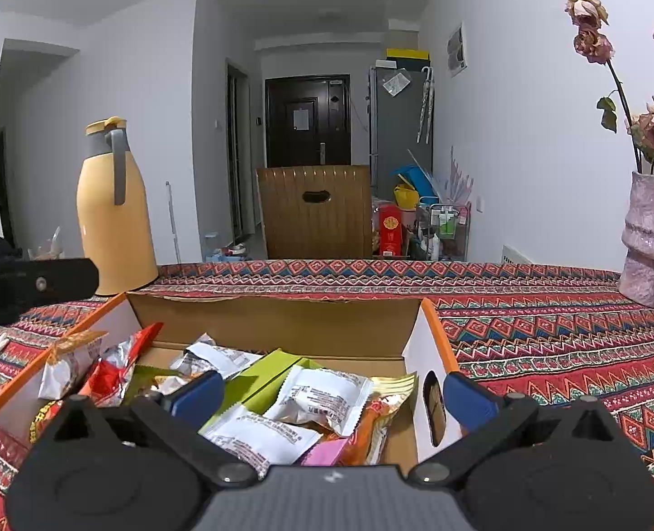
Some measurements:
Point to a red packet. (x=123, y=366)
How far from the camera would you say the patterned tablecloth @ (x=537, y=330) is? Roughly 0.36 meters
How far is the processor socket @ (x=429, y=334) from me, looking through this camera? Not in this picture
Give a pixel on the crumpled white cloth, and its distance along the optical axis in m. No crumpled white cloth in this image
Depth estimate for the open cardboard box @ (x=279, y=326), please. Roughly 0.32 meters
